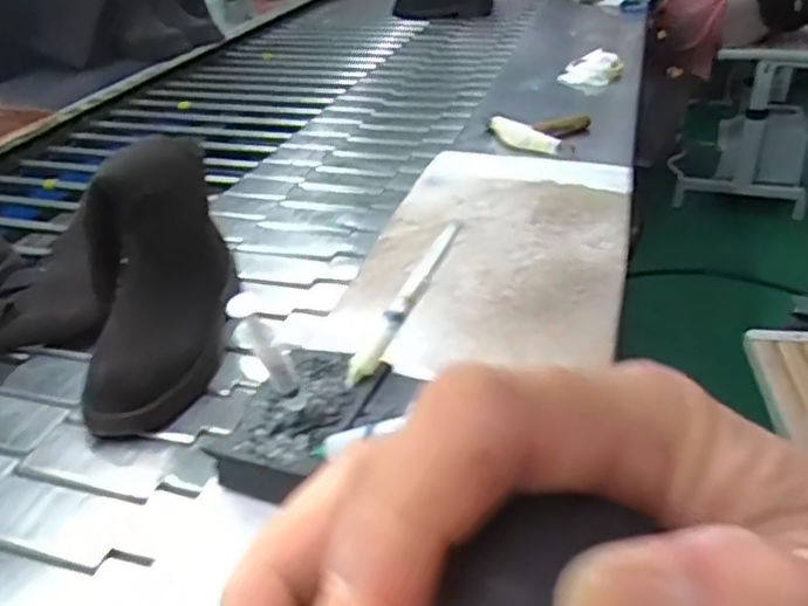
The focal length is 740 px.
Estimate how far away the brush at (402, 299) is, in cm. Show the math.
Edges: (459, 223), (347, 386)
Actual size parallel to the image plane ≈ 14.5 cm
Apparent size = sqrt((459 - 347)^2 + (386 - 223)^2) = 198 px
Distance = focal length * actual size / apparent size = 740 * 14.5 / 198 = 54.2 cm
